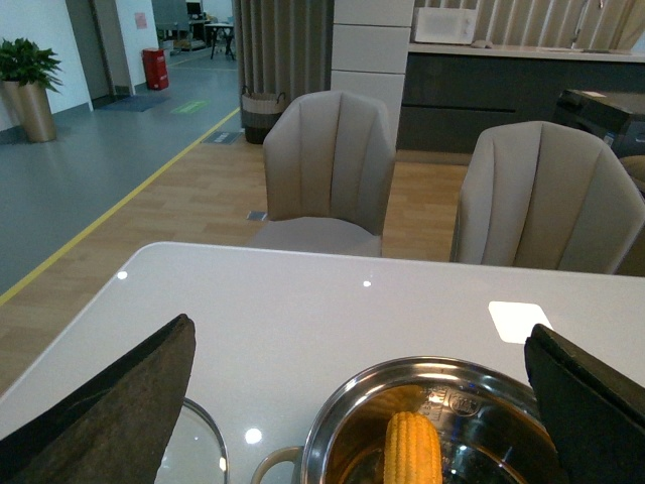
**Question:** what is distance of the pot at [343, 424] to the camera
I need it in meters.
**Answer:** 0.330 metres

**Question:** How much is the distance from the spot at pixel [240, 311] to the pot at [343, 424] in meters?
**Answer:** 0.361 metres

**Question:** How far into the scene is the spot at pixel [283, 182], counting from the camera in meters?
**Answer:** 1.494 metres

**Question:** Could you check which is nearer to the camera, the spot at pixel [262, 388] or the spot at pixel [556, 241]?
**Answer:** the spot at pixel [262, 388]

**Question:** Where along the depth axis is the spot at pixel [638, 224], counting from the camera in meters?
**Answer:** 0.998 metres

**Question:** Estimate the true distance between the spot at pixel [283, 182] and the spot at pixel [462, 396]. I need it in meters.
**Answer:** 1.217 metres

